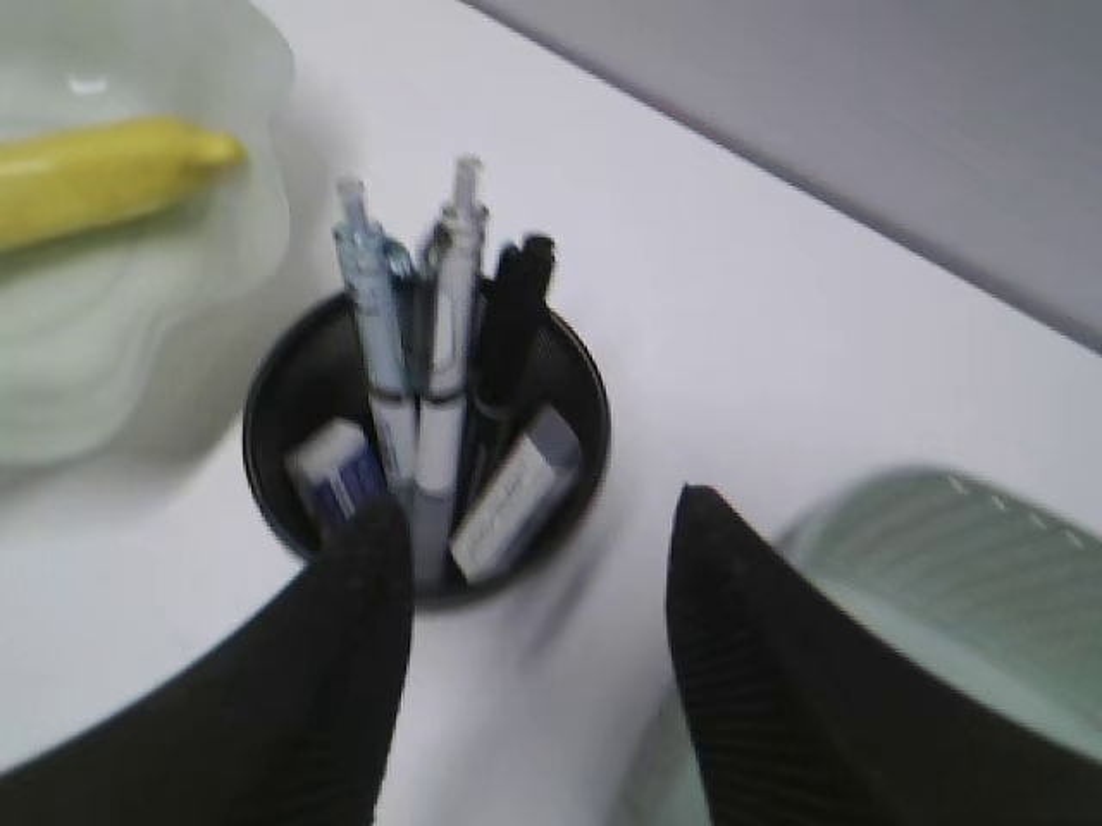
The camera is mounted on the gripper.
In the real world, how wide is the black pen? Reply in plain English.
My estimate is 1.2 centimetres.
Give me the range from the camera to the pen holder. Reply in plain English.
Somewhere near 20.0 centimetres.
